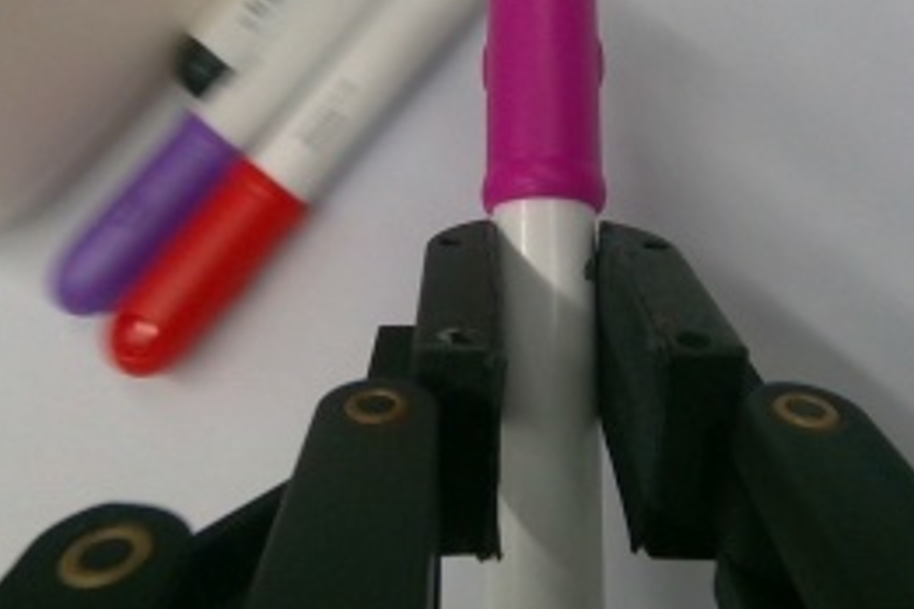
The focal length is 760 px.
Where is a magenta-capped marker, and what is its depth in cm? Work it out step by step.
Position in the image: (541, 54)
Endpoints: (485, 57), (600, 57)
Size in the image = 600 - 485 = 115 px
Real size: about 1.6 cm
Distance = focal length * real size / size in the image = 760 * 1.6 / 115 = 10.6 cm
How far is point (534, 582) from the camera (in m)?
0.09
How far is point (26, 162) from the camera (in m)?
0.15
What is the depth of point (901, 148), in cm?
13.1
